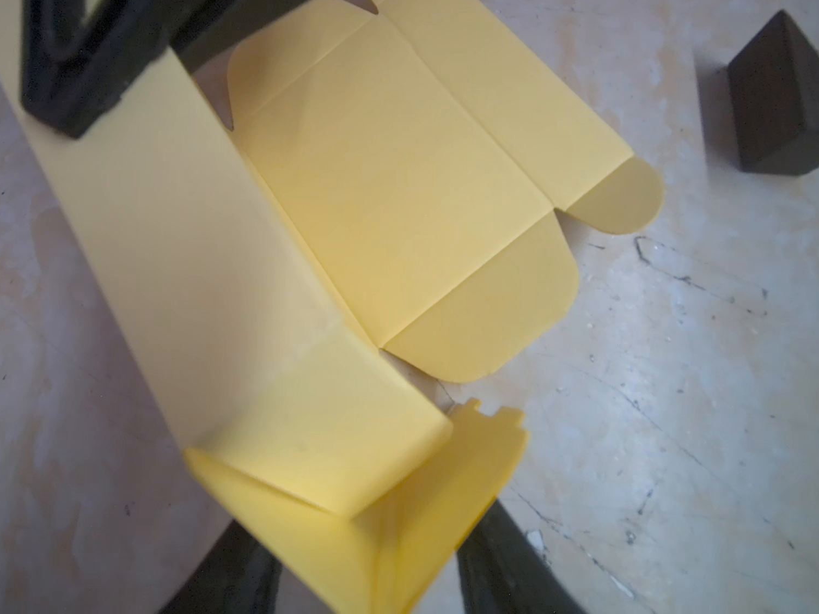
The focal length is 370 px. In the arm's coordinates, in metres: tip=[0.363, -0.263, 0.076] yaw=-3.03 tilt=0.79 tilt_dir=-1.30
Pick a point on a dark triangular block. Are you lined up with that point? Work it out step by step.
Dark triangular block: pixel (791, 103)
Spot straight below the gripper: (392, 461)
Offset right in the picture ~ 0.175 m
Offset up in the picture ~ 0.133 m
Picture right, in the arm's axes = (cos(yaw), sin(yaw)) = (cos(-3.03), sin(-3.03)) = (-0.994, -0.111)
Picture up, in the arm's axes = (-sin(yaw), cos(yaw)) = (0.111, -0.994)
Move = offset right * picture right + offset up * picture up = 0.175 * (-0.994, -0.111) + 0.133 * (0.111, -0.994) = (-0.159, -0.152) m
New position = tip + move = (0.363, -0.263) + (-0.159, -0.152) = (0.204, -0.415) m
Distance to move = sqrt((-0.159)**2 + (-0.152)**2) = 0.220 m
Lined up (within 0.02 m)? 0.220 >= 0.02, so no
